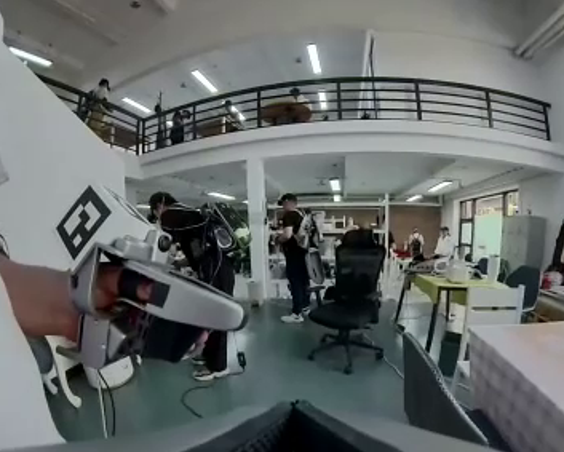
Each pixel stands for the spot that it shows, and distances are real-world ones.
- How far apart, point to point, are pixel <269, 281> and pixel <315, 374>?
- approximately 7.9 feet
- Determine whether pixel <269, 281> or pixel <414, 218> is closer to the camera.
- pixel <269, 281>
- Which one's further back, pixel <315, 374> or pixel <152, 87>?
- pixel <152, 87>
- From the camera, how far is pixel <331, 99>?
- approximately 13.9 feet
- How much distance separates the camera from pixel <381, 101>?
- approximately 12.8 feet
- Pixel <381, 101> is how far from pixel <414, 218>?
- approximately 10.0 feet
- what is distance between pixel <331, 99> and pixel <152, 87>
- approximately 16.6 feet
